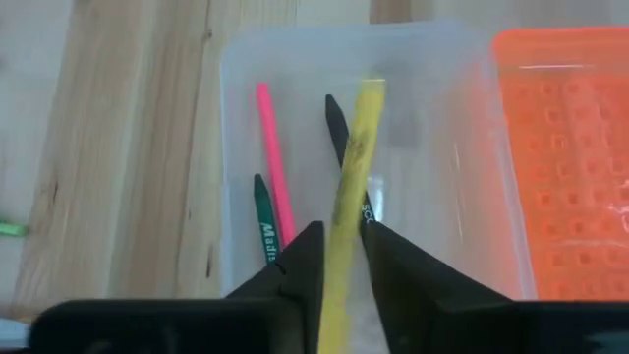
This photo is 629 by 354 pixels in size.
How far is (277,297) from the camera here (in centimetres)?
5.9

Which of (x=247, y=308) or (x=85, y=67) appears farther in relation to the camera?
(x=85, y=67)

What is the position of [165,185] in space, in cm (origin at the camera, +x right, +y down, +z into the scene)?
(-8.0, 0.3, 17.1)

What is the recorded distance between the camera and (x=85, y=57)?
0.589ft

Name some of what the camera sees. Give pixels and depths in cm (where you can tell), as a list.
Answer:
- pink pencil (274,175): 17.1 cm
- yellow pencil (352,187)
- black pen (337,126): 17.5 cm
- green pen (264,232): 16.2 cm
- clear box (236,118)

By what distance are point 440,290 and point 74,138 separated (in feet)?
0.639

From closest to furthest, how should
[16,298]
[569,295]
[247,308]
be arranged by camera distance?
1. [247,308]
2. [16,298]
3. [569,295]

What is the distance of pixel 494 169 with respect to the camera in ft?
0.531

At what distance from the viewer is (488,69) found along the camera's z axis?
6.35 inches

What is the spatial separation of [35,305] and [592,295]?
11.57 inches

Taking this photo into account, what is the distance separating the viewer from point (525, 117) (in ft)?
0.634

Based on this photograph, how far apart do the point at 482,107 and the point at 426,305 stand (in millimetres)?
140

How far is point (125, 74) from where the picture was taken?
18.0 centimetres

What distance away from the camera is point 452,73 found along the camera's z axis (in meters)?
0.187

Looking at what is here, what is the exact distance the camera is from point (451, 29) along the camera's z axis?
202mm

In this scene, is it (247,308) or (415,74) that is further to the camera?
(415,74)

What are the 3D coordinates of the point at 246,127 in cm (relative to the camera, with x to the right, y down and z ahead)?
(-3.9, -2.9, 18.0)

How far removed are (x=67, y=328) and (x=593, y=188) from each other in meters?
0.247
